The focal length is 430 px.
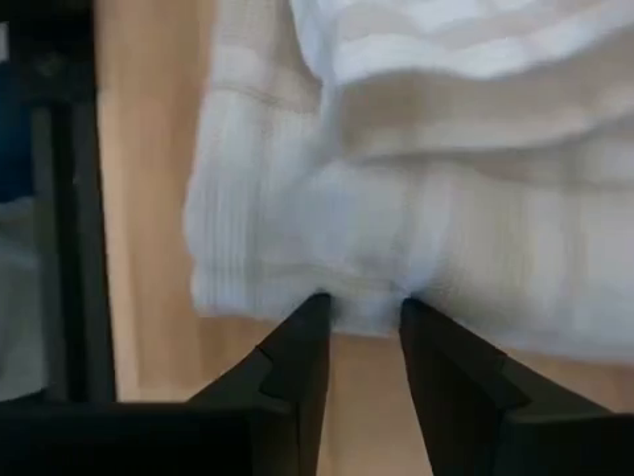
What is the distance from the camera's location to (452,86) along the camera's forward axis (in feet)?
0.323

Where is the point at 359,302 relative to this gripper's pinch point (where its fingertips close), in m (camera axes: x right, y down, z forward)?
(-0.002, -0.003, 0.000)

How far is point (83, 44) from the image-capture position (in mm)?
126

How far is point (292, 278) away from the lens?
0.111 meters

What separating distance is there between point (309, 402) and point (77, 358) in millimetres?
87

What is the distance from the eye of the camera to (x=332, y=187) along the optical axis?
0.105 metres

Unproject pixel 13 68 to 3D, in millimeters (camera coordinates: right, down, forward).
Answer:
(-88, -49, 125)

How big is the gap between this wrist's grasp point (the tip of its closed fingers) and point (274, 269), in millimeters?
27

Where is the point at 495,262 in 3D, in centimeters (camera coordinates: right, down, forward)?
(4.3, 0.6, 10.1)

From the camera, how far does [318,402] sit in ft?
0.260

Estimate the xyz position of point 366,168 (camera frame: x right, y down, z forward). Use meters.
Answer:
(0.012, -0.017, 0.104)

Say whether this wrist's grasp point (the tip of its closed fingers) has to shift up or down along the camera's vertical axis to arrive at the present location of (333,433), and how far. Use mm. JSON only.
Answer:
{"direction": "down", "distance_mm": 33}

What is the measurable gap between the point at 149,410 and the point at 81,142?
4.48 inches

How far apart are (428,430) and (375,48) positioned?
82mm

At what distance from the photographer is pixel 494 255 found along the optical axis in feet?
0.333

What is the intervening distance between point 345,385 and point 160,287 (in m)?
0.058

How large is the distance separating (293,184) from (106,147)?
60 millimetres

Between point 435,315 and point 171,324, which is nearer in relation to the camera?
point 435,315

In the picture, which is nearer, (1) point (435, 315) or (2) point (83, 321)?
(1) point (435, 315)

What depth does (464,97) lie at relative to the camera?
100mm

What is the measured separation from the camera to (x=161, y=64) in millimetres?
125

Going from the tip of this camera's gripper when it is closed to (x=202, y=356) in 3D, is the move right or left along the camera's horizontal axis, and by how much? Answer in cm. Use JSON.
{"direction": "left", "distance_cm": 4.5}

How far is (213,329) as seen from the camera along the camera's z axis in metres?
0.119

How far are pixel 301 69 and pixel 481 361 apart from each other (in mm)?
81

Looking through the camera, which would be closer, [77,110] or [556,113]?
[556,113]
